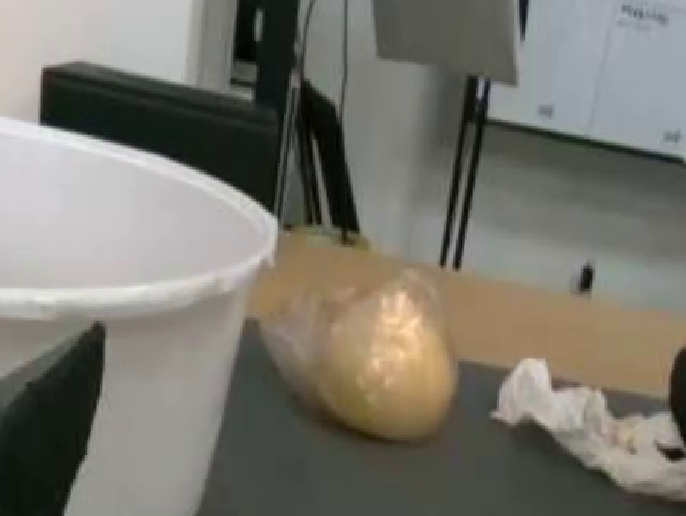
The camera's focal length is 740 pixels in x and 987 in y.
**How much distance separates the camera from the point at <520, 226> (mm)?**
3081mm

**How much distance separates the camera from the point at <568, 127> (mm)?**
2911mm

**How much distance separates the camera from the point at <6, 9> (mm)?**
733mm

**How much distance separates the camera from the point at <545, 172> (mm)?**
3047mm

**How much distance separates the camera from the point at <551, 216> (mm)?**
3086mm

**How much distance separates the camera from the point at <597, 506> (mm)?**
387mm

